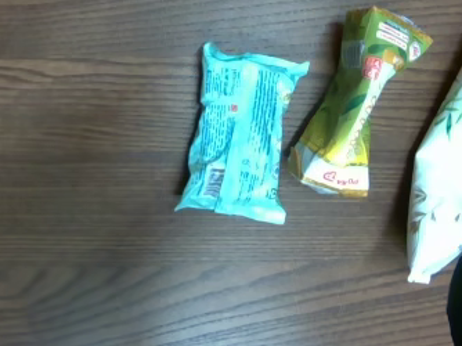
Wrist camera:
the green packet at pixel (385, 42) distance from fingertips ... 24.9 cm
